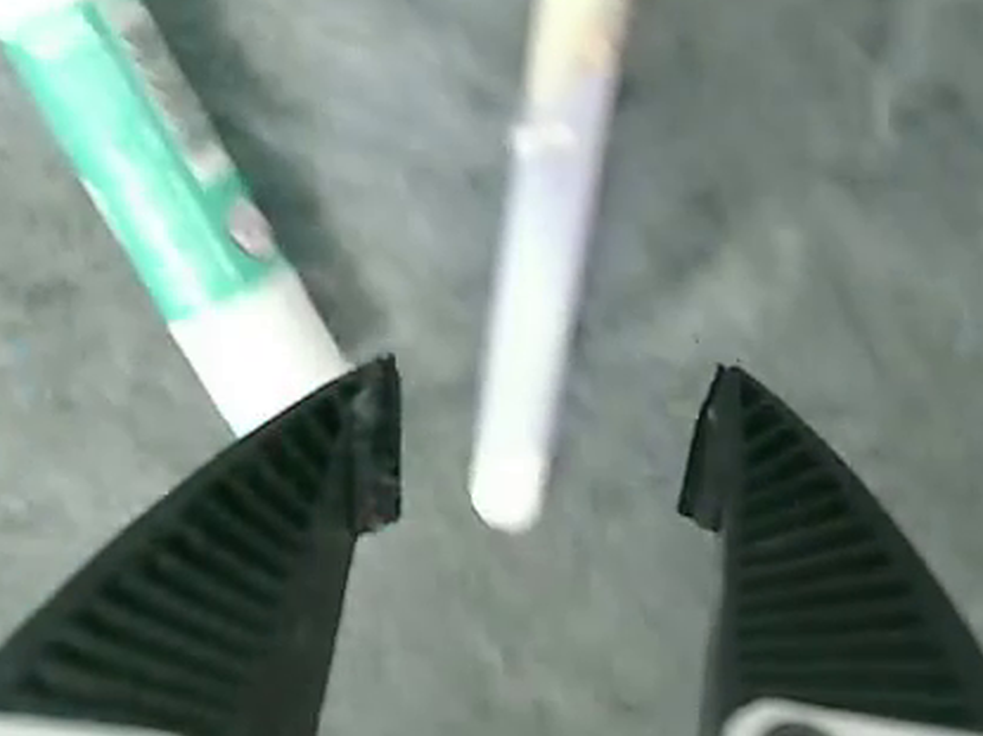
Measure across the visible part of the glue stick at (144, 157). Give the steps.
True size ≈ 1.9 cm
Edges: (88, 192), (208, 119)
Size in pixels = √((208 - 88)² + (192 - 119)²) = 140 px
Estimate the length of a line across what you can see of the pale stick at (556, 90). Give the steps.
True size ≈ 1.4 cm
Edges: (524, 85), (613, 99)
Size in pixels = √((613 - 524)² + (99 - 85)²) = 90 px
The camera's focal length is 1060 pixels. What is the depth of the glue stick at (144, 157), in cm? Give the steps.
Depth = focal length × true size / size in pixels = 1060 × 1.9 / 140 = 14.4 cm
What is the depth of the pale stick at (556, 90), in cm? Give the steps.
Depth = focal length × true size / size in pixels = 1060 × 1.4 / 90 = 16.5 cm
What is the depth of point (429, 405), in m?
0.174
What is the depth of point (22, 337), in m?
0.172
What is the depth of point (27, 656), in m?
0.082
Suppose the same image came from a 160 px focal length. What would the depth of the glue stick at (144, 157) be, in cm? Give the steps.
Depth = focal length × true size / size in pixels = 160 × 1.9 / 140 = 2.2 cm
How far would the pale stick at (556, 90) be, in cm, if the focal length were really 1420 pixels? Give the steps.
Depth = focal length × true size / size in pixels = 1420 × 1.4 / 90 = 22.1 cm
